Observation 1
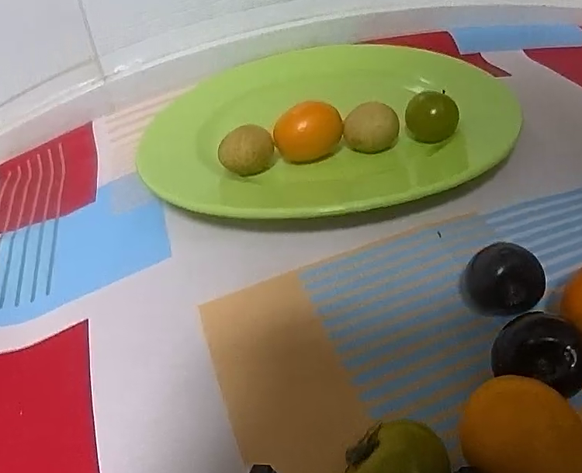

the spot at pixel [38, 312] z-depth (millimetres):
205
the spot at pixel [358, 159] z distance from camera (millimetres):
242
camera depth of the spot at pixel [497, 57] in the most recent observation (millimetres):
359
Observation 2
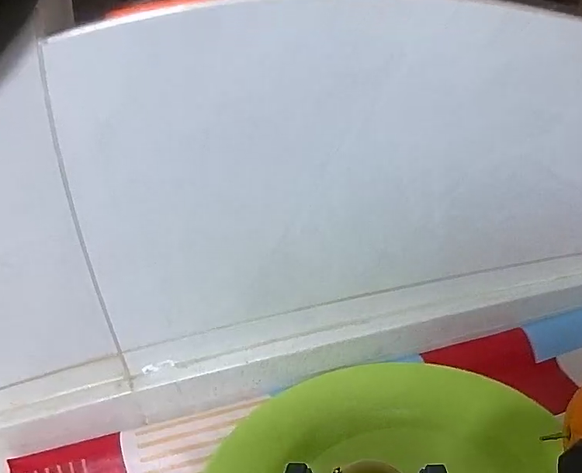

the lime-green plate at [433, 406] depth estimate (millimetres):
262
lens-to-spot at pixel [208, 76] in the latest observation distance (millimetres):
223
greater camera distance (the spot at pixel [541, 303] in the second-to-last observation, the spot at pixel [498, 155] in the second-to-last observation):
spot at pixel [498, 155] in the second-to-last observation
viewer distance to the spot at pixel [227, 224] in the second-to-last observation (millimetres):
224
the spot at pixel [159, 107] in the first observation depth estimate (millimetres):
332
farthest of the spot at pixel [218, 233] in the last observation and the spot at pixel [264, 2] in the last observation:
spot at pixel [218, 233] in the last observation
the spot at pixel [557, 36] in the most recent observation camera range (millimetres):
250
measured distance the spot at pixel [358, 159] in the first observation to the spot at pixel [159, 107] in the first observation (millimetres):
168
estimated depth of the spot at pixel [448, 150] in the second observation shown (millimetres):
269
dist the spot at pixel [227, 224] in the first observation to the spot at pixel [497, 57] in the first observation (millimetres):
281
